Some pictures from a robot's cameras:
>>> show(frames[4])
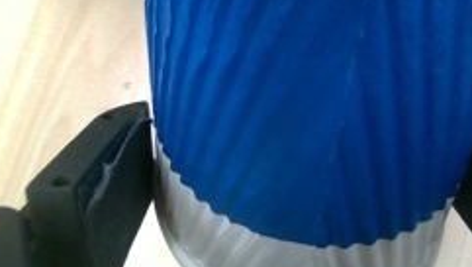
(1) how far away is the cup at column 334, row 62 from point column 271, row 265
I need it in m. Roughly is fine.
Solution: 0.04
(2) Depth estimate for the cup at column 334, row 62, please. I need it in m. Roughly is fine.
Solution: 0.05
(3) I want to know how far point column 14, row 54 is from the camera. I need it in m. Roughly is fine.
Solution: 0.22
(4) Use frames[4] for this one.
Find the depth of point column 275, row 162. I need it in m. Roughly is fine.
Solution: 0.06
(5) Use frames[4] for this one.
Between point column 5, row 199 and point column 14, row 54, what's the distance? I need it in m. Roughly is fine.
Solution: 0.07
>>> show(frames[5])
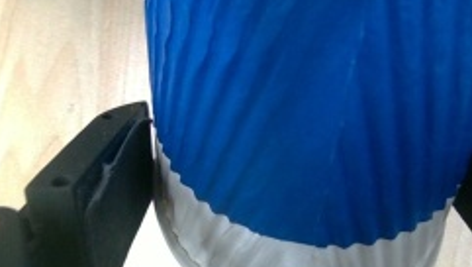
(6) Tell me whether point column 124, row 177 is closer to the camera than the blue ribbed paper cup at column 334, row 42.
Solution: nope
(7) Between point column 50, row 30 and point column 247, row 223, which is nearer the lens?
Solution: point column 247, row 223
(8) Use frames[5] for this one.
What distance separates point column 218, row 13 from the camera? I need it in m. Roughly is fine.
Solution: 0.05
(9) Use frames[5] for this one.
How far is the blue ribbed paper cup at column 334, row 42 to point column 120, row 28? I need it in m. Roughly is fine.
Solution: 0.15
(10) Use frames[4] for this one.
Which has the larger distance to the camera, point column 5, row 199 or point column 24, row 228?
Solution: point column 5, row 199
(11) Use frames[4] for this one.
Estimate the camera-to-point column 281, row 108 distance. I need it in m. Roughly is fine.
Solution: 0.05
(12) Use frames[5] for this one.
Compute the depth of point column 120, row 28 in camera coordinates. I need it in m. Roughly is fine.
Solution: 0.18
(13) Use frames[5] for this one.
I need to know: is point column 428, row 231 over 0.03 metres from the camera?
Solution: yep
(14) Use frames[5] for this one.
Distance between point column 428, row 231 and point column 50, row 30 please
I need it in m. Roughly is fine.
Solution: 0.17
